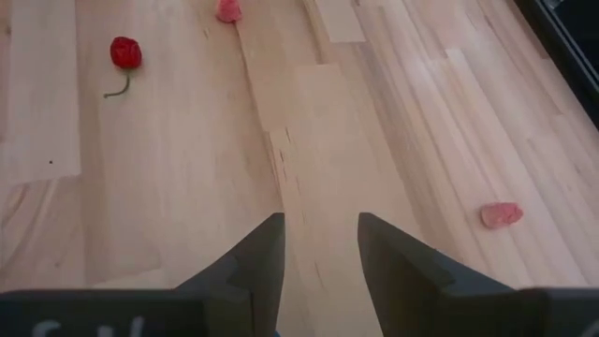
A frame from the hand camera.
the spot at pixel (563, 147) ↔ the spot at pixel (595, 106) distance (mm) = 77
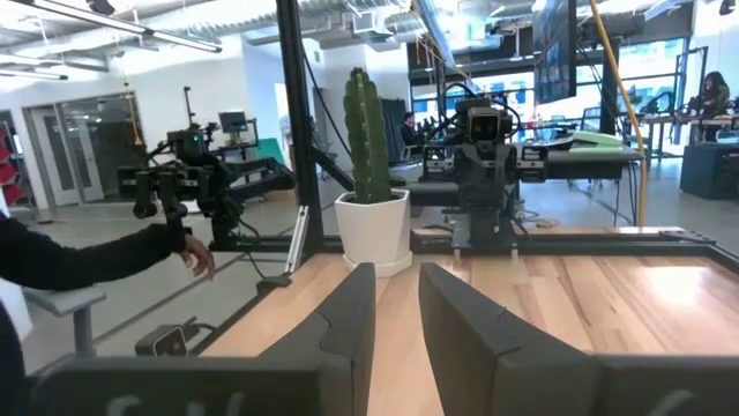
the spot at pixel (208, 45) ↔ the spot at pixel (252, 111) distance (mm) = 1062
